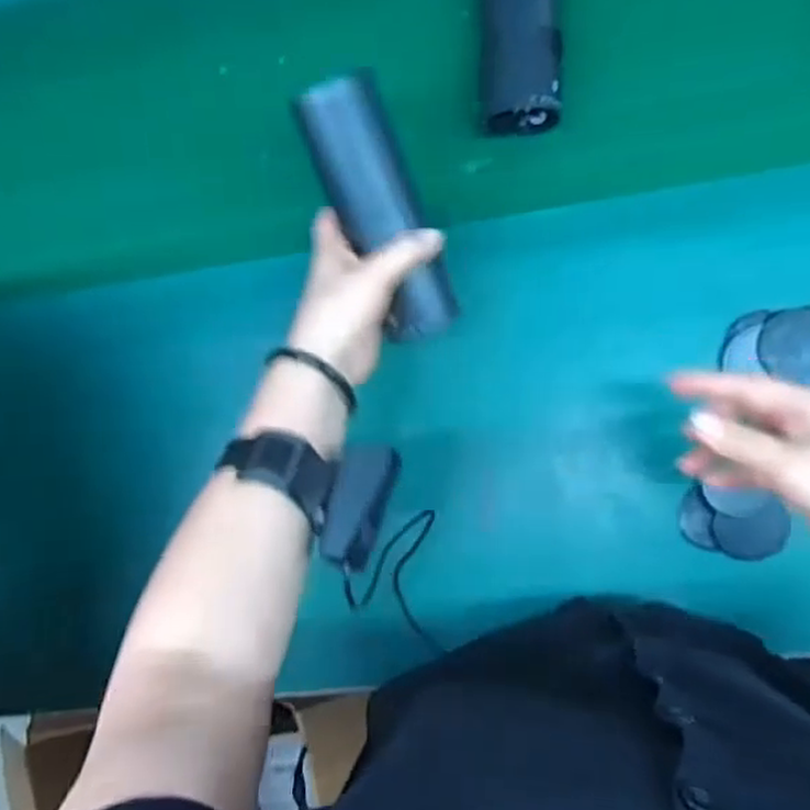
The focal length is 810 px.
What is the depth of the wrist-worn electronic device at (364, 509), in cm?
44.6
